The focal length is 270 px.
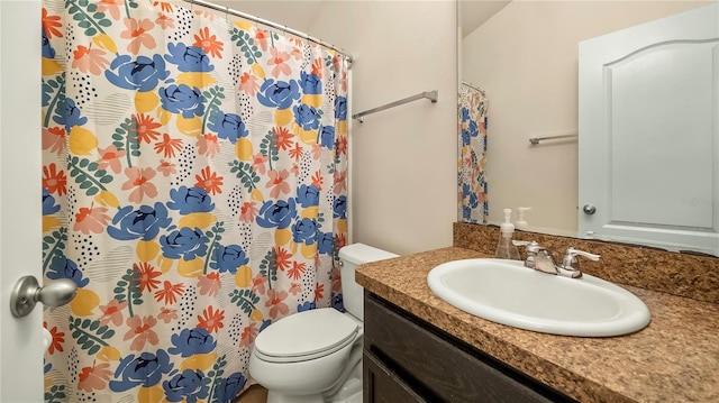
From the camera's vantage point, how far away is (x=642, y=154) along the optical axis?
0.67 m

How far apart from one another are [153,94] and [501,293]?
1431 millimetres

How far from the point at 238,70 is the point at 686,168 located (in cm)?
156

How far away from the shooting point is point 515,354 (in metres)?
0.42

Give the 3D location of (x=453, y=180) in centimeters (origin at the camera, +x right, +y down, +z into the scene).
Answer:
(38, -9, 111)

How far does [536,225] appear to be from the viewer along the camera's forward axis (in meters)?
0.88

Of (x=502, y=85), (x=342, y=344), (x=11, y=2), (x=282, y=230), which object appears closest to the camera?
(x=11, y=2)

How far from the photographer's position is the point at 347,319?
1293 millimetres

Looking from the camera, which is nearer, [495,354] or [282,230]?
[495,354]

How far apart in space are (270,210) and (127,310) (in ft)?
2.20

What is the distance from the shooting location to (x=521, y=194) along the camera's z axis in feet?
3.00

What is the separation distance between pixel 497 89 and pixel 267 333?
4.36ft

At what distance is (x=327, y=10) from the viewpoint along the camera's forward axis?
194cm

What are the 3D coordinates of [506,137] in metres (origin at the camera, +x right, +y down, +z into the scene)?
(0.51, -0.22, 0.96)

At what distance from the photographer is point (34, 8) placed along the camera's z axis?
457 mm

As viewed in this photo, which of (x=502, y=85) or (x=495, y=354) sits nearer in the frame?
(x=495, y=354)

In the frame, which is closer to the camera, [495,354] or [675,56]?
[495,354]

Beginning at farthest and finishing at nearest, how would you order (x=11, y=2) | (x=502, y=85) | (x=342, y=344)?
(x=342, y=344), (x=502, y=85), (x=11, y=2)

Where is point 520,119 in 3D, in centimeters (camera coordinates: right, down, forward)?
(54, -28, 92)

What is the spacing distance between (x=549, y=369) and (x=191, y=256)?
126 centimetres

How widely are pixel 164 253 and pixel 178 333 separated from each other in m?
0.35

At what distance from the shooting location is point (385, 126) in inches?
56.9

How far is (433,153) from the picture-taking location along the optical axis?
47.0 inches
